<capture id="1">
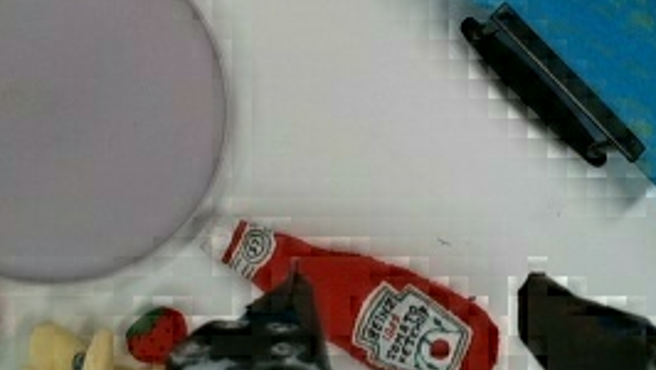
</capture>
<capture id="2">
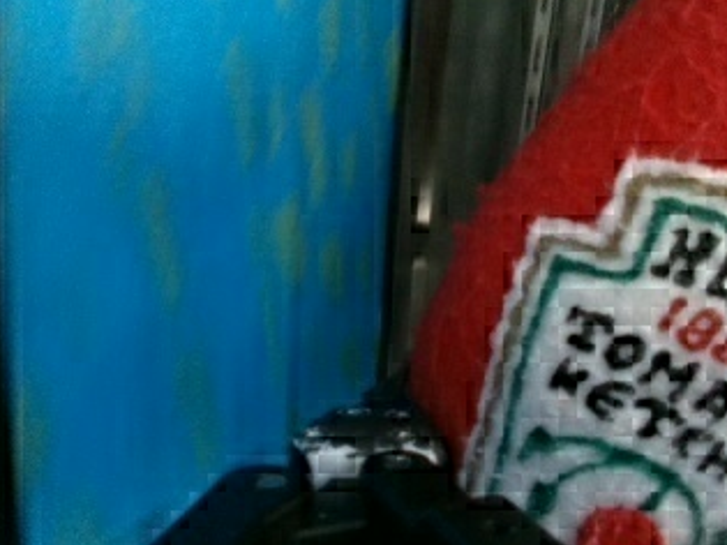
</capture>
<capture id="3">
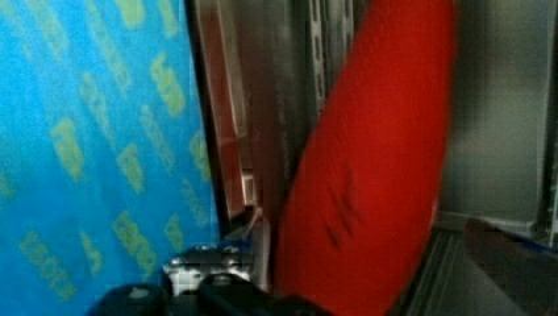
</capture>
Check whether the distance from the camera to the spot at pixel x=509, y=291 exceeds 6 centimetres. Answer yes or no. yes
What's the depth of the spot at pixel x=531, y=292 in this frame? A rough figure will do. 13 centimetres
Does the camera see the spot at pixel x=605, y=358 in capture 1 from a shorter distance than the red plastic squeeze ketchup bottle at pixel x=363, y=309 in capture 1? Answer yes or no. yes
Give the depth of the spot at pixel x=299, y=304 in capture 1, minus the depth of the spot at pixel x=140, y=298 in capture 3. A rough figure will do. 5 centimetres
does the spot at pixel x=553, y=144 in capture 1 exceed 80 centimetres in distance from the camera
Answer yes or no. no
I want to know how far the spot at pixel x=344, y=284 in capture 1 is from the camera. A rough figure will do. 50 centimetres
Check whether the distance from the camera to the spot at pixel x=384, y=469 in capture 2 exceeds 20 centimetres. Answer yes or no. no
